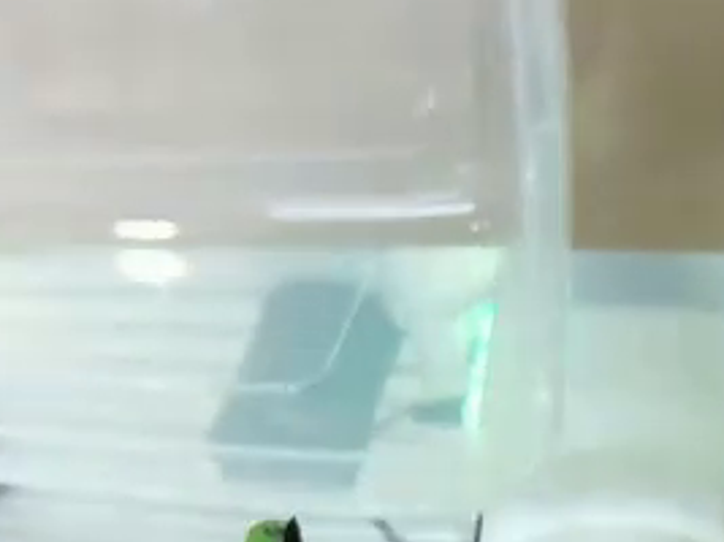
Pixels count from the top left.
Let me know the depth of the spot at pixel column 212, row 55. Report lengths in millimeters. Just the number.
288
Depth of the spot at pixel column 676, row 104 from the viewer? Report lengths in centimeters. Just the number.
26.2
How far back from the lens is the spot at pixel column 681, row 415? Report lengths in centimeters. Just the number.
37.0
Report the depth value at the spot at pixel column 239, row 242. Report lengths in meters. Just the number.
0.335
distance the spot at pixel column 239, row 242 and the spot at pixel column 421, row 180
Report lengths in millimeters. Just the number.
72
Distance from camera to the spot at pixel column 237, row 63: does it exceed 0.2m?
Yes
